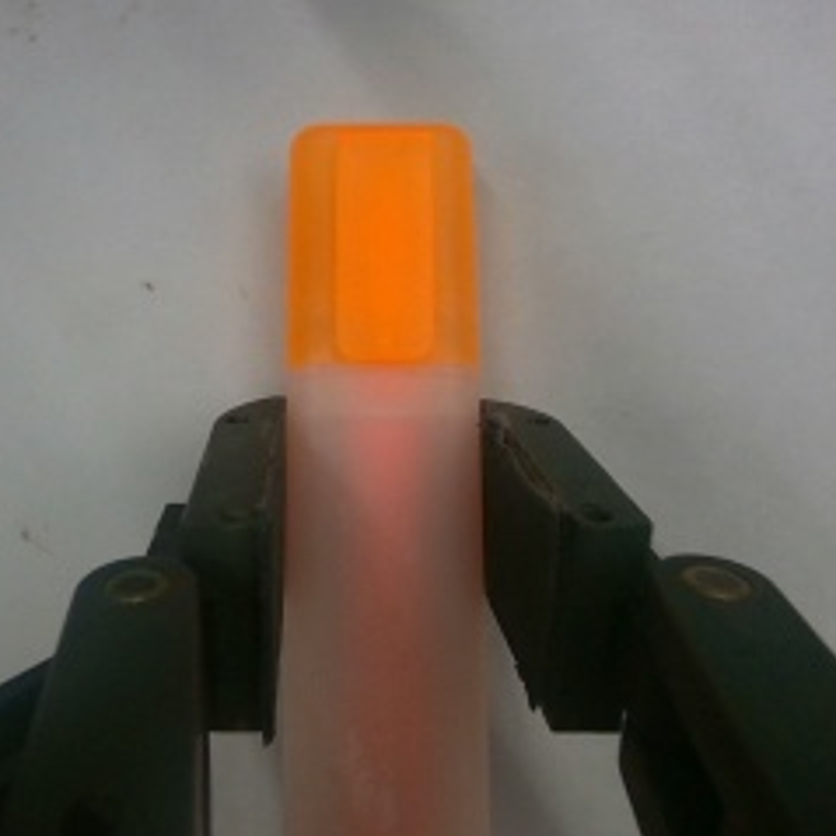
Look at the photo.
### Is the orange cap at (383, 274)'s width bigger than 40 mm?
no

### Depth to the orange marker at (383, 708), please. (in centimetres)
Close to 8.3 cm.

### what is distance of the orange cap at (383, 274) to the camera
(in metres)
Roughly 0.091 m.

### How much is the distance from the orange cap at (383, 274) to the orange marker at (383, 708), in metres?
Roughly 0.049 m.

